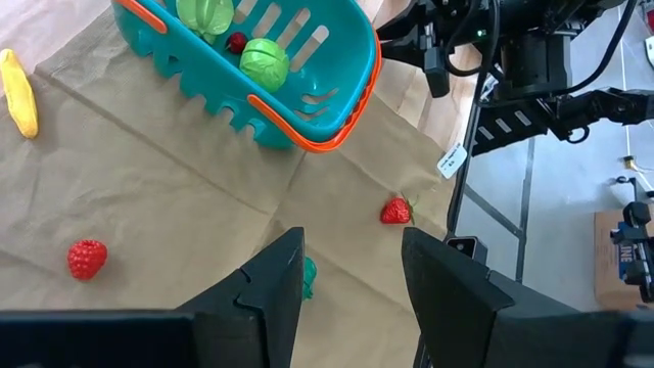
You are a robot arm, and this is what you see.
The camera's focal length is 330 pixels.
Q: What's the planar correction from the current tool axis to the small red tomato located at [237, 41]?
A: left: 10.5 cm, up: 8.0 cm
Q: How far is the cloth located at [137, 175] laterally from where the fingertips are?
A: left: 16.9 cm
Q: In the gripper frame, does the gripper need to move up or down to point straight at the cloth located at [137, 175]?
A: down
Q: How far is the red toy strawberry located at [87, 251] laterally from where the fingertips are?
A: left: 17.9 cm
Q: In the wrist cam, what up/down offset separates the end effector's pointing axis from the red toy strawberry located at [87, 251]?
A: down: 6.5 cm
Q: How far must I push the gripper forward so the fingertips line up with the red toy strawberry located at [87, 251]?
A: 10.3 cm
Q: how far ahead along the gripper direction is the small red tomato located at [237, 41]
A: 27.2 cm
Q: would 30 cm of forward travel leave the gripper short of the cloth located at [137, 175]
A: nope
